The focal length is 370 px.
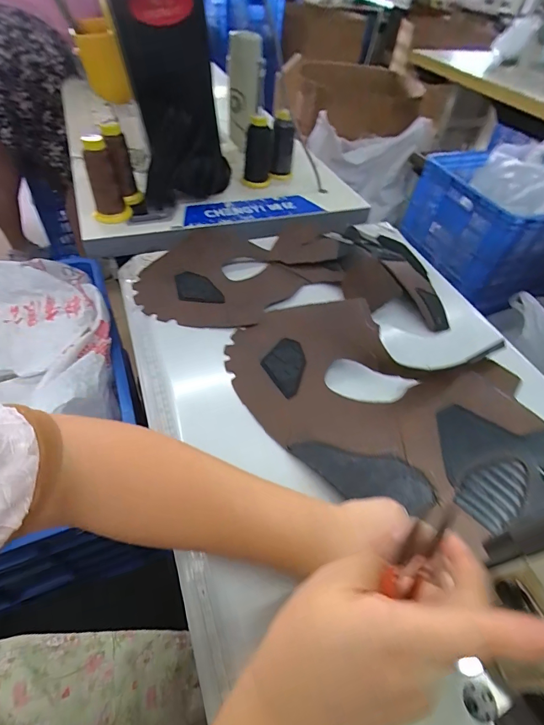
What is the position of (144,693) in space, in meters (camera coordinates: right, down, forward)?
(-0.138, 0.357, 0.397)

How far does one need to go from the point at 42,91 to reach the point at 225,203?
729 millimetres

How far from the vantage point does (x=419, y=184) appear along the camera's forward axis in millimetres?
1240

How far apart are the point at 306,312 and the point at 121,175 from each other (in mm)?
375

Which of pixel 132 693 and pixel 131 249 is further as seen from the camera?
pixel 131 249

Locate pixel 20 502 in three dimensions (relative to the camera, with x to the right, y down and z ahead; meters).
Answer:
(-0.150, 0.083, 0.219)

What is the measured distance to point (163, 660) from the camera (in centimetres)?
41.5

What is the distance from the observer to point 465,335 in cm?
55.7

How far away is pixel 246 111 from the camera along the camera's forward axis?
79.3cm

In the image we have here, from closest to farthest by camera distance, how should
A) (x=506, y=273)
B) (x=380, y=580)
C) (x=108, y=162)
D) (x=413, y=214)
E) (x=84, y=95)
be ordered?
(x=380, y=580)
(x=108, y=162)
(x=84, y=95)
(x=506, y=273)
(x=413, y=214)

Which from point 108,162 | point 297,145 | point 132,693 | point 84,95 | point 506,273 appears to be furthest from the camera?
point 506,273

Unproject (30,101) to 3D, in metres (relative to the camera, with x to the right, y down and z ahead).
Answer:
(-0.615, -0.665, 0.936)

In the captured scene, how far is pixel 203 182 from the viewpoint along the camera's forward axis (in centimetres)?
67.5

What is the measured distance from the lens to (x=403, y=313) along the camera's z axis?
0.519 m

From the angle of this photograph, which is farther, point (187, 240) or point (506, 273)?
point (506, 273)

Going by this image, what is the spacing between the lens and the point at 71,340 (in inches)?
23.89

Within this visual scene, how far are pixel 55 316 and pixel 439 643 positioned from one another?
0.716 m

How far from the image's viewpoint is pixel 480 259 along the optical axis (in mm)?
1102

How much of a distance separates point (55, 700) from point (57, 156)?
47.36 inches

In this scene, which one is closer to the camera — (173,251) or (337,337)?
(337,337)

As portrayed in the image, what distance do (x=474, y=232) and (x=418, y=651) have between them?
1.199 metres

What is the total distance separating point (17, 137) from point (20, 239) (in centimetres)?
63.0

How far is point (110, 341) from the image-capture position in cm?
62.4
